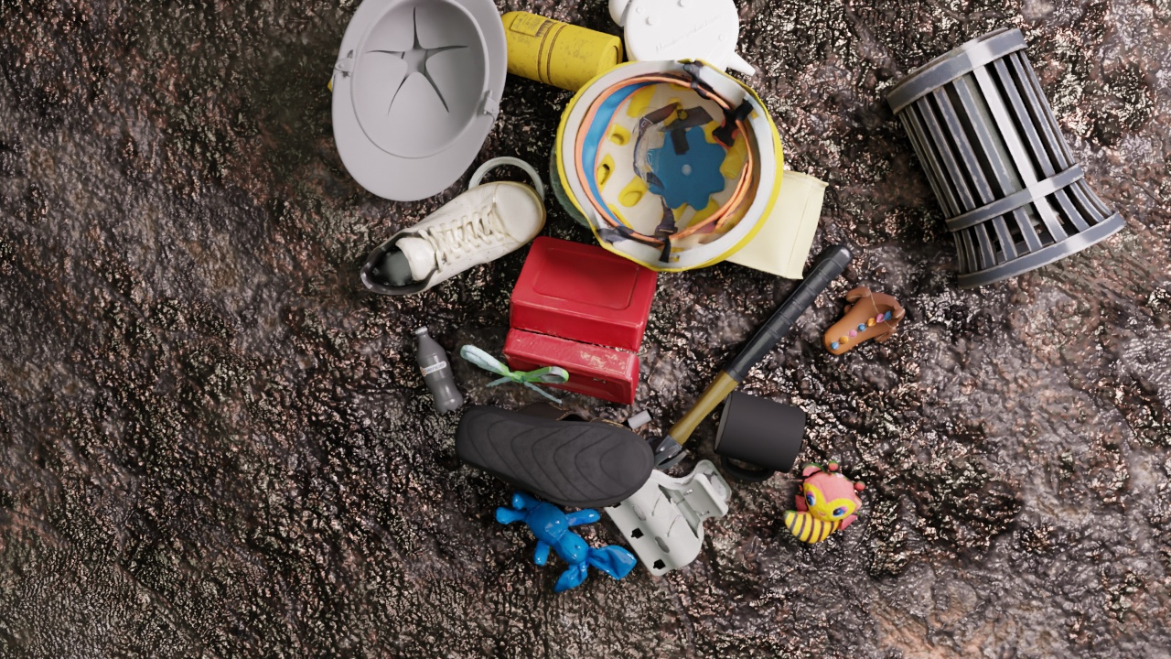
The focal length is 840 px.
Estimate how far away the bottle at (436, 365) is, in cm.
104.4
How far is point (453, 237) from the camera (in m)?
0.935
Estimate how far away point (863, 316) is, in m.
0.908
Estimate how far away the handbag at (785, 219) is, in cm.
95.0
